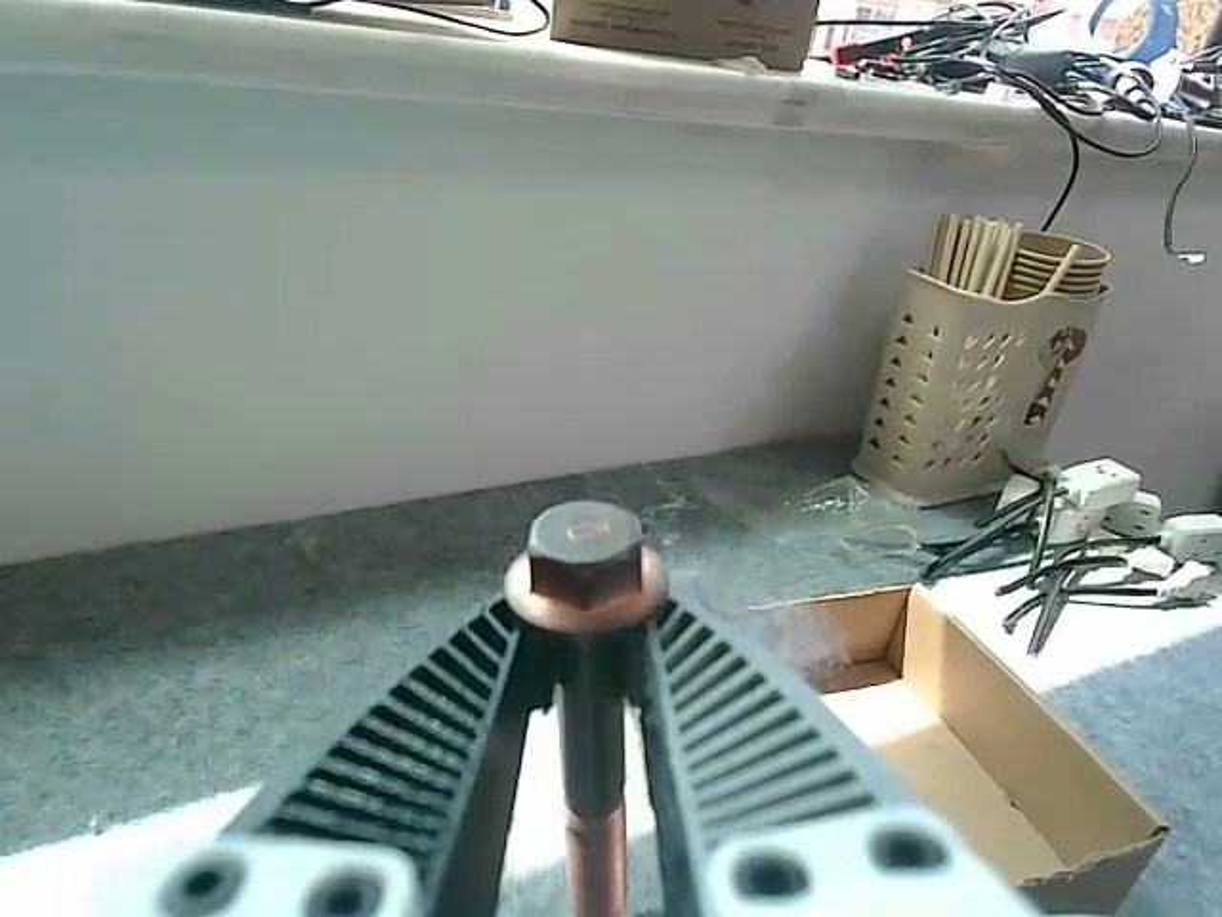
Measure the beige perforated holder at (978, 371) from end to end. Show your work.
True span ≈ 15.8 cm
Edge pixels: (932, 504), (1003, 300)
Span in pixels = √((1003 − 932)² + (504 − 300)²) = 216 px
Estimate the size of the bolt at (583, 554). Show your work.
True span ≈ 1.5 cm
Edge pixels: (527, 554), (640, 554)
Span in pixels = 640 − 527 = 113 px
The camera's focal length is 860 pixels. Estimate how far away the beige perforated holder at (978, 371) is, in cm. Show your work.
Distance from the camera = focal length × true span ÷ span in pixels = 860 × 15.8 ÷ 216 = 62.9 cm
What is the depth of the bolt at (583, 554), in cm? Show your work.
Distance from the camera = focal length × true span ÷ span in pixels = 860 × 1.5 ÷ 113 = 11.4 cm
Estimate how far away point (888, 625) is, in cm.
44.7
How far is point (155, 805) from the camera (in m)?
0.330
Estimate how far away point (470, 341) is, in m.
0.513
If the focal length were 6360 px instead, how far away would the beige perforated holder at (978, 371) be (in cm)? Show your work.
Distance from the camera = focal length × true span ÷ span in pixels = 6360 × 15.8 ÷ 216 = 465.2 cm
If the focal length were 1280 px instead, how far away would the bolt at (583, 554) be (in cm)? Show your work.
Distance from the camera = focal length × true span ÷ span in pixels = 1280 × 1.5 ÷ 113 = 17.0 cm
